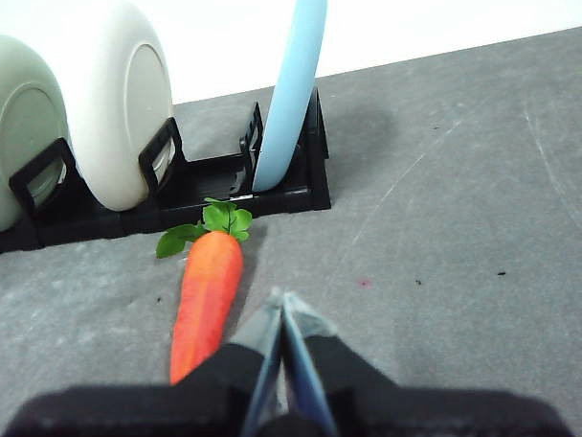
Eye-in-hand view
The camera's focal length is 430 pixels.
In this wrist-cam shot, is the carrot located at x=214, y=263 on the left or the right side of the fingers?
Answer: left
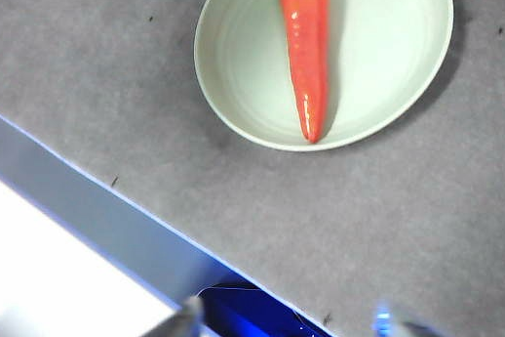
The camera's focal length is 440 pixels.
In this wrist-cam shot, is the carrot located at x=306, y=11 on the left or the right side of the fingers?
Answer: right
